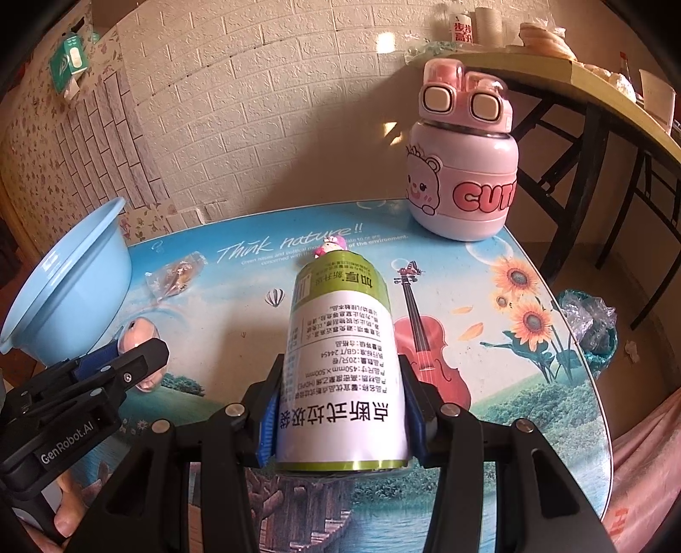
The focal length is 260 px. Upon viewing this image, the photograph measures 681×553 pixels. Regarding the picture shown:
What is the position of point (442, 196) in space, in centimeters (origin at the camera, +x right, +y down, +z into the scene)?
(8.2, -7.8, 19.2)

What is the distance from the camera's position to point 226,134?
0.639 meters

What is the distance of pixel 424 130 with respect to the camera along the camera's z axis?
0.570 feet

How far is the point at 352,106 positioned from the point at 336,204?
1.684 ft

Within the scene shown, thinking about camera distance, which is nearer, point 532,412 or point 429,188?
point 532,412

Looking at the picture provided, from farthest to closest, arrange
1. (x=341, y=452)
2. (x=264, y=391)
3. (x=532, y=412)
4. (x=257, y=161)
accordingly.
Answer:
(x=257, y=161) → (x=532, y=412) → (x=264, y=391) → (x=341, y=452)

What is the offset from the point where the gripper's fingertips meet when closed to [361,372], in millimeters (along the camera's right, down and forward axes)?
(6, -10, -47)

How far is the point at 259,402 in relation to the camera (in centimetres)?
8.1

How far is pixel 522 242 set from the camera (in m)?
0.876

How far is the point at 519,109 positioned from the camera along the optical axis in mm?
430

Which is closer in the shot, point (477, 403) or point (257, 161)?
point (477, 403)

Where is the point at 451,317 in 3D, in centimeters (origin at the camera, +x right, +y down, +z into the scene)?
(7.5, 1.7, 16.7)

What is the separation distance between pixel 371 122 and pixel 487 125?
0.611m

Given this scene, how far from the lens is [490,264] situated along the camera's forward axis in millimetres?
197

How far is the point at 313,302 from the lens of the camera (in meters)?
0.103

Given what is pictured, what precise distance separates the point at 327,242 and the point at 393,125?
2.069 ft

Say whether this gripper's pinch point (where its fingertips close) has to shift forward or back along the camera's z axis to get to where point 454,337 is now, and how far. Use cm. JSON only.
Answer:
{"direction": "forward", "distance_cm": 2.6}

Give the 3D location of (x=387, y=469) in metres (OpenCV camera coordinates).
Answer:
(0.014, 0.056, 0.067)

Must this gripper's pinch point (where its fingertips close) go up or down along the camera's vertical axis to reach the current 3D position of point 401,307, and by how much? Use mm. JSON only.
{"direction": "up", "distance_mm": 26}

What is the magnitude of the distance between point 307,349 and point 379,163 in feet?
2.522

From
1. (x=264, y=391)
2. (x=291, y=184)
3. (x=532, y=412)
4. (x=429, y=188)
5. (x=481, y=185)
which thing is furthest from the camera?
(x=291, y=184)

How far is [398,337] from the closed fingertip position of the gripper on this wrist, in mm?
48

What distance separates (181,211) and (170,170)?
179 millimetres

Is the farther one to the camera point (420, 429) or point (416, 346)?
point (416, 346)

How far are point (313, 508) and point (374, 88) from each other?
31.96 inches

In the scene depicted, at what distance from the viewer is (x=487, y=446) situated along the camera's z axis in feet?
0.206

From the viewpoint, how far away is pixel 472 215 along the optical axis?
7.49 inches
